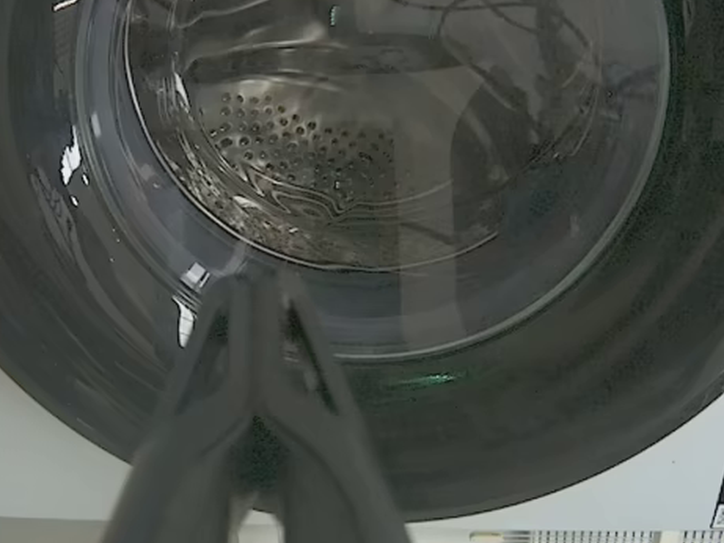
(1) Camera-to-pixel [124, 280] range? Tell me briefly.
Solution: I'd say 39.5 cm.
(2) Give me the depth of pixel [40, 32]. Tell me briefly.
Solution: Approximately 32.3 cm.
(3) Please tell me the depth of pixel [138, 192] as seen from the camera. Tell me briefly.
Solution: Pixel [138, 192] sits about 40.1 cm away.
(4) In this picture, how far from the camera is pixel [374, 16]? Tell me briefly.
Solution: Approximately 35.4 cm.
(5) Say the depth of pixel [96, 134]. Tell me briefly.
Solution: Approximately 37.9 cm.
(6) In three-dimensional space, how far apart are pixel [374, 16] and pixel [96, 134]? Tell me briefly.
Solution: My estimate is 15.4 cm.
